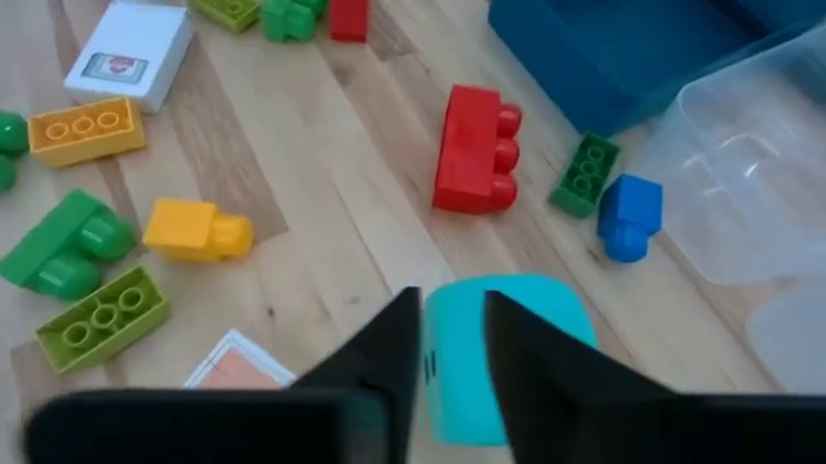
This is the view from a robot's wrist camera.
To have a horizontal scan of the image reach the blue brick near (629, 223) only after the green brick near (107, 321), should it begin at the left or right edge?
Left.
Splitting the image down the middle and listing items per half, on which half's list, right or left, does the blue tray near (612, 53) appear?
Right.
To approach the green brick near (107, 321) from the side facing the blue brick near (629, 223), do I come in from the right or left, in the camera view?
Right.
